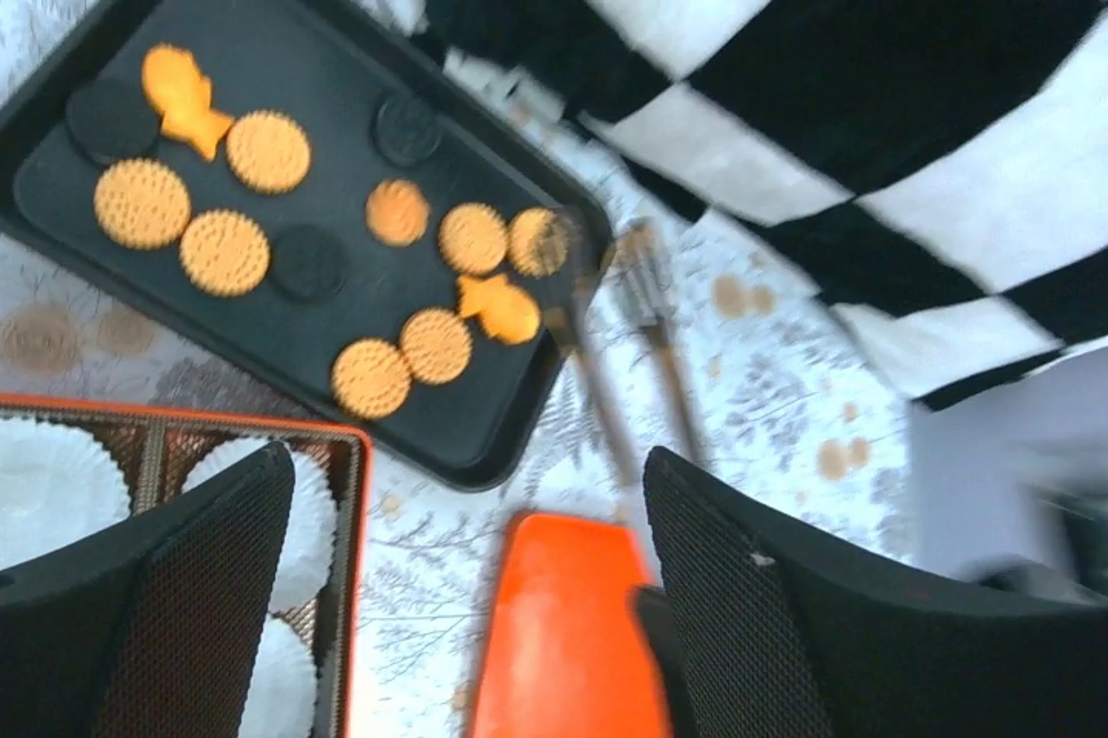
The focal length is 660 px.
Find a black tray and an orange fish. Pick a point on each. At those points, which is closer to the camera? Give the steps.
Black tray: pixel (297, 57), depth ≈ 42.0 cm
Orange fish: pixel (180, 91), depth ≈ 37.5 cm
Comparison: 37.5 < 42.0
Closer to the camera: orange fish
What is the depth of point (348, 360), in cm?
40.3
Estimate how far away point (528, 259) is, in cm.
47.0
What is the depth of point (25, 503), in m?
0.328
